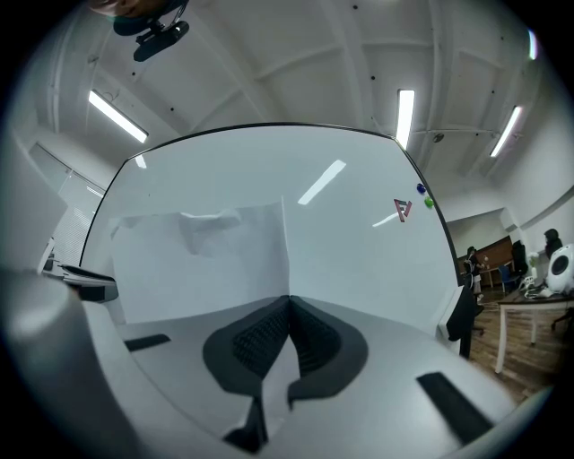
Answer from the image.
Subtracting the depth of pixel (331, 280) from that of pixel (377, 186) gives 81 millimetres.
Of the paper at (203, 259) and pixel (375, 115), the more remote from the camera is pixel (375, 115).
From the viewpoint of this photo, pixel (255, 186) is 270 millimetres away.
In this image, the depth of pixel (353, 124) is roughly 2139 millimetres.
The camera sees pixel (247, 233) at a depth of 218 millimetres.
